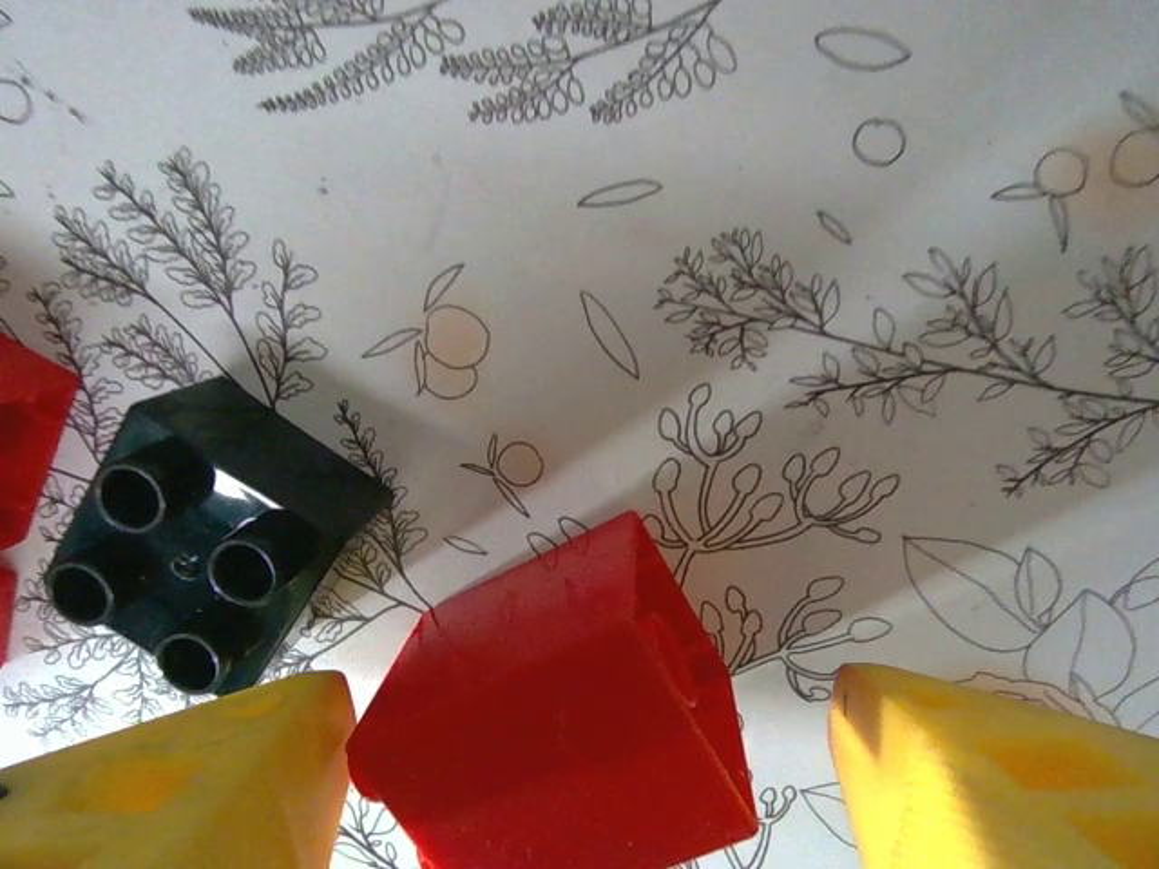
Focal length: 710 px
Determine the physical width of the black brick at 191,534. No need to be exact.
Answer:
30 mm.
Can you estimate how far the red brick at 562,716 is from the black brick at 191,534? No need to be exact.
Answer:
55 mm.
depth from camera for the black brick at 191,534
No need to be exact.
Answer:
93 mm.
